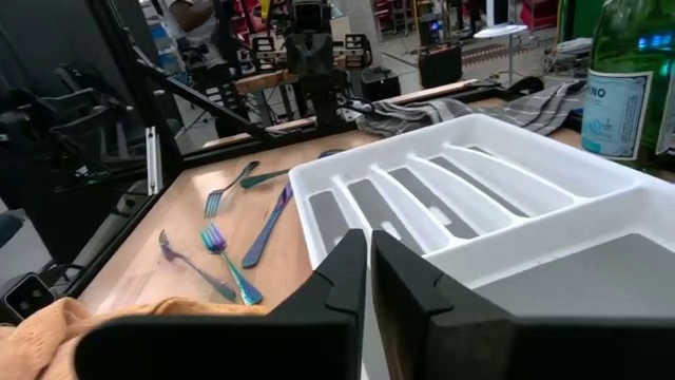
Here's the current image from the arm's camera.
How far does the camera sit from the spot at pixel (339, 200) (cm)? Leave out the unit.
46.6
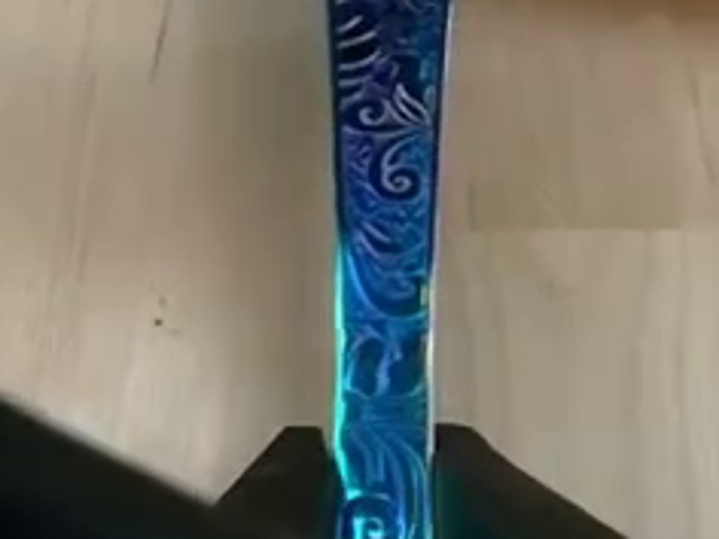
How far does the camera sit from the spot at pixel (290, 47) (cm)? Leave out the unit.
14.1
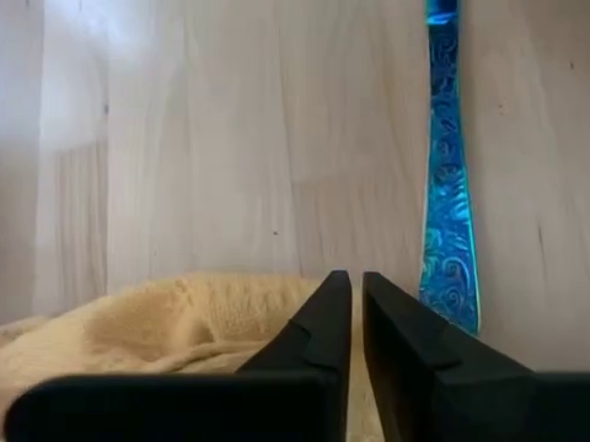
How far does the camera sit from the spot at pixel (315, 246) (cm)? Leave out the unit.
15.2
